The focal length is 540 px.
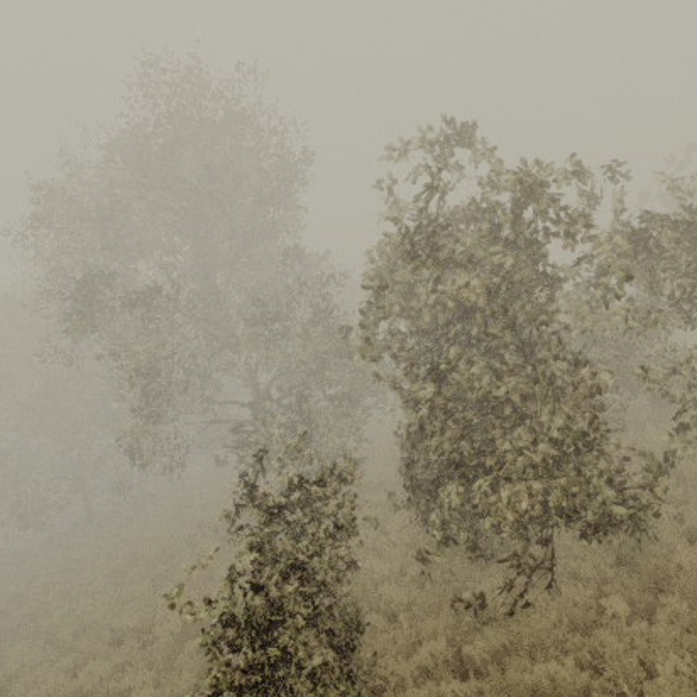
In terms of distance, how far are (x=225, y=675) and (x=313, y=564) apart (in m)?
1.70

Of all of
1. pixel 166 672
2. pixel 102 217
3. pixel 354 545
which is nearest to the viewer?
pixel 166 672

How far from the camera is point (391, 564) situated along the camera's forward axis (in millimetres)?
11977

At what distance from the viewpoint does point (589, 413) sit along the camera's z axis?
23.7ft

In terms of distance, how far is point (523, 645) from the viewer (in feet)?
25.7

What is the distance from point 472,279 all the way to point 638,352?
10.5 m

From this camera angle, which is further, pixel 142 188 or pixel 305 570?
pixel 142 188

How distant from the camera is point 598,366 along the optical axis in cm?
697

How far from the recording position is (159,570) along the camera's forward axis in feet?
62.1

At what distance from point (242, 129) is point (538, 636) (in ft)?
60.2

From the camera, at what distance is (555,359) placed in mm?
7561

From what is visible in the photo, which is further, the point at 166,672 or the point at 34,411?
the point at 34,411

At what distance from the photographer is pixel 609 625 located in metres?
8.03

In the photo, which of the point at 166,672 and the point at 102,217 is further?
the point at 102,217

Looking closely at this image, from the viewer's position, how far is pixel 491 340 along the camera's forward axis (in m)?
8.58

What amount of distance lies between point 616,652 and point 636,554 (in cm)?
259

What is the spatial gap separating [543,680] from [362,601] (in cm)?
460

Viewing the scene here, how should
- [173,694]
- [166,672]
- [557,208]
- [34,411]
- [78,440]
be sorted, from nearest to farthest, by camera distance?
[557,208] < [173,694] < [166,672] < [34,411] < [78,440]

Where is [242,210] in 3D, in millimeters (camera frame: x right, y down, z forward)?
(-3844, -5011, 18844)

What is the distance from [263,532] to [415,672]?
3.66m

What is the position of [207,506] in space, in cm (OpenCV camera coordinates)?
(-673, 729, 2584)

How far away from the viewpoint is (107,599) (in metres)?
17.3

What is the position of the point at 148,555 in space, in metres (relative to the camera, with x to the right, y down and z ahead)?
(-7.66, 7.72, 20.86)
